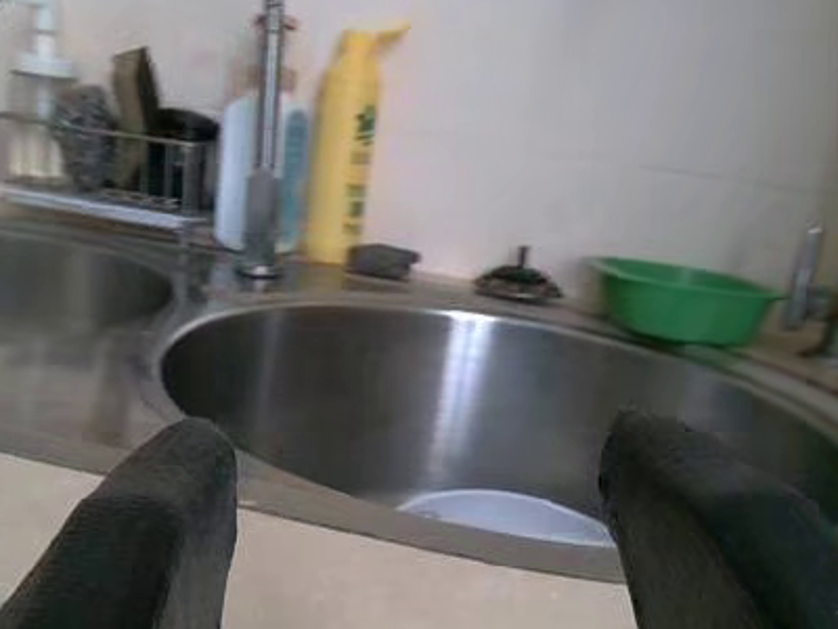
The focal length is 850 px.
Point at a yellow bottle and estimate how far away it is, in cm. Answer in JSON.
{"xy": [346, 99], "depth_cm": 69.1}
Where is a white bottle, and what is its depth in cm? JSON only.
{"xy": [40, 74], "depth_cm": 74.6}
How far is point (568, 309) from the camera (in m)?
0.678
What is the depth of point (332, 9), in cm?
71.6
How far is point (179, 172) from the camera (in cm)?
72.5
